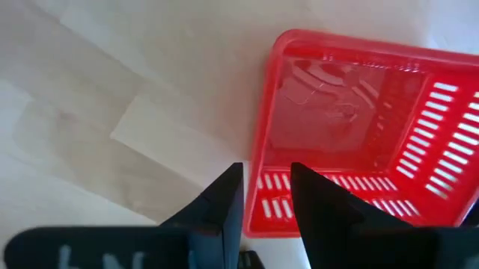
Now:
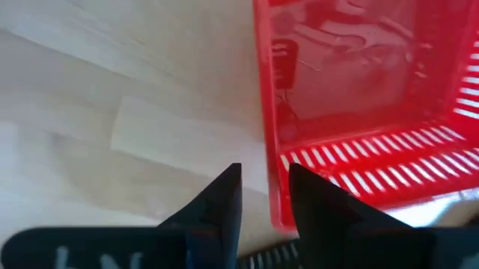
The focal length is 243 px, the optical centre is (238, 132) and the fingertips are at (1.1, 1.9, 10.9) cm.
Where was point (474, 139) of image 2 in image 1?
[406, 193]
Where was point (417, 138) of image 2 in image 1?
[366, 183]
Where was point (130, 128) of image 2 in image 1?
[133, 123]
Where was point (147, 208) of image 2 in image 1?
[126, 197]
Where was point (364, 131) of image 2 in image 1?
[326, 169]
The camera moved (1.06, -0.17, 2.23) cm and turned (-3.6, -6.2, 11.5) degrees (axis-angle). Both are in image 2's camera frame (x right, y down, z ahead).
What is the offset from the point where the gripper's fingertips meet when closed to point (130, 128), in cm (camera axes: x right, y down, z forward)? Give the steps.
In image 1: (133, 123)
Lens distortion: small
With the camera's turn undone = (133, 123) rotated by (3.6, 6.2, -11.5) degrees = (161, 126)
Shift in x = 161 - 130 = 31 px
Pixels from centre = 161 - 238 = -77 px
Depth = (focal length * move right - pixels from centre * move ahead) / shift = (243 * 1.06 - (-77) * 2.23) / 31 = (257.58 - (-171.71)) / 31 = 429.29 / 31 = 13.8 cm
Right of the camera = (x - centre x) * depth / focal length = (130 - 238) * 13.8 / 243 = -6.1 cm
Down from the camera = (y - centre y) * depth / focal length = (128 - 132) * 13.8 / 243 = -0.2 cm
Offset = (right, down, depth) - fingertips = (-6.1, -0.2, 13.8) - (1.1, 1.9, 10.9) = (-7.2, -2.1, 2.9) cm
Between the fingers? no
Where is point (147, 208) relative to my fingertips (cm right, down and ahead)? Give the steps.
In image 1: (126, 197)
Lens distortion: small
With the camera's turn undone = (126, 197) rotated by (3.6, 6.2, -11.5) degrees = (171, 196)
Shift in x = 171 - 147 = 24 px
Pixels from centre = 171 - 238 = -67 px
Depth = (focal length * move right - pixels from centre * move ahead) / shift = (243 * 1.06 - (-67) * 2.23) / 24 = (257.58 - (-149.41)) / 24 = 406.99 / 24 = 17.0 cm
Right of the camera = (x - centre x) * depth / focal length = (147 - 238) * 17.0 / 243 = -6.4 cm
Down from the camera = (y - centre y) * depth / focal length = (208 - 132) * 17.0 / 243 = 5.3 cm
Offset = (right, down, depth) - fingertips = (-6.4, 5.3, 17.0) - (1.1, 1.9, 10.9) = (-7.5, 3.4, 6.1) cm
Between the fingers? no
